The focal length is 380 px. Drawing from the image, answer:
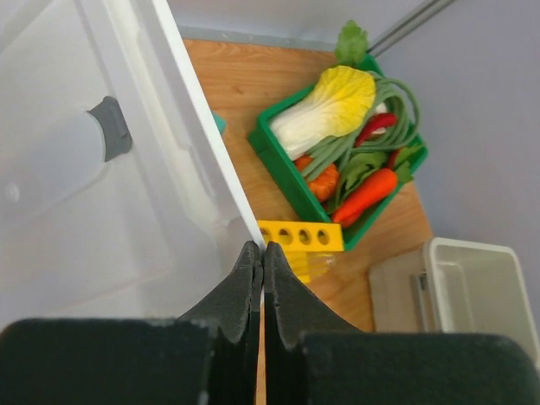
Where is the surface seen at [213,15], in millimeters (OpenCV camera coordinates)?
(-90, -296, 589)

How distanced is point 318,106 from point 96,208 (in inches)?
18.51

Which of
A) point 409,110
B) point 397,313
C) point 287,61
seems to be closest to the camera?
point 397,313

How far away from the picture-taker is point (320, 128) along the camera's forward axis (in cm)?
58.3

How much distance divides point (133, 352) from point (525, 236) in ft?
2.899

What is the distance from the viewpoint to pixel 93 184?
17.1 cm

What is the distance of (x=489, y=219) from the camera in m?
0.789

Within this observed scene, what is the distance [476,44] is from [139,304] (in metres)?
0.827

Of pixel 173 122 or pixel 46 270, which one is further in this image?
pixel 46 270

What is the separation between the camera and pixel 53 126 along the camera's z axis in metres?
0.176

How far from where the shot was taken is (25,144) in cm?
18.2

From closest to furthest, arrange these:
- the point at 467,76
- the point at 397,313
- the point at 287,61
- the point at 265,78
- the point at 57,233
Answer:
1. the point at 57,233
2. the point at 397,313
3. the point at 265,78
4. the point at 287,61
5. the point at 467,76

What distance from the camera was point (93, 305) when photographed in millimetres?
175

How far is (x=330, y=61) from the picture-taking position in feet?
2.563

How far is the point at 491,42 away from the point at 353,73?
1.076 feet

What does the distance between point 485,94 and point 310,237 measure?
529 millimetres

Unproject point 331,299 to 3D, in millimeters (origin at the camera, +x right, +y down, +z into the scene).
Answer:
(99, 157, 603)

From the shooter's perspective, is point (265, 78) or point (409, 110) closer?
point (265, 78)

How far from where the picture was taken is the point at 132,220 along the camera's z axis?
165mm

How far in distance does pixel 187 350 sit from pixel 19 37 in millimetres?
207

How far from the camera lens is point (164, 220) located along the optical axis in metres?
0.159

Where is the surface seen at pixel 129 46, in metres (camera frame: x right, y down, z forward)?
(-0.060, -0.066, 0.158)

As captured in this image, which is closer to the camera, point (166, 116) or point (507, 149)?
point (166, 116)
